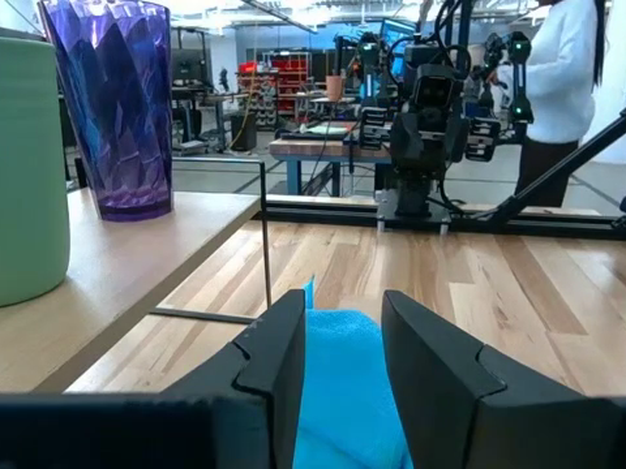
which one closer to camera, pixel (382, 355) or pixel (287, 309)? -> Pixel (287, 309).
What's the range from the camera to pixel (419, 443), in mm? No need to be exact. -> 80 mm.
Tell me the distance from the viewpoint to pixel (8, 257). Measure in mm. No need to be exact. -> 201 mm.
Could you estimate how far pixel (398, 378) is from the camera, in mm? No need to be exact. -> 90 mm.
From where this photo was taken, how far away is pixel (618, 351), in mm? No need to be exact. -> 411 mm.
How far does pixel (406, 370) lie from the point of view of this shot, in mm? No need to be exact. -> 86 mm.
